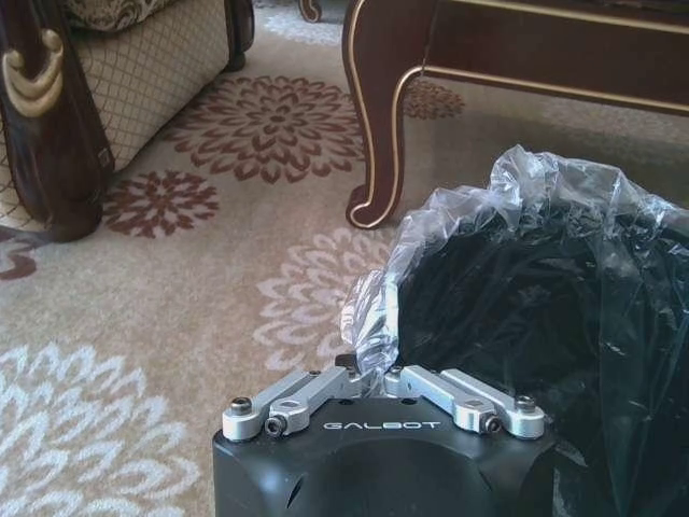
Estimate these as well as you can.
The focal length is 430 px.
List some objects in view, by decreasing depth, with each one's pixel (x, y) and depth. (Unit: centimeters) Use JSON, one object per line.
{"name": "beige upholstered sofa", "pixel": [85, 84], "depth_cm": 66.8}
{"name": "dark wooden table", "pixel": [631, 57], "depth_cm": 55.8}

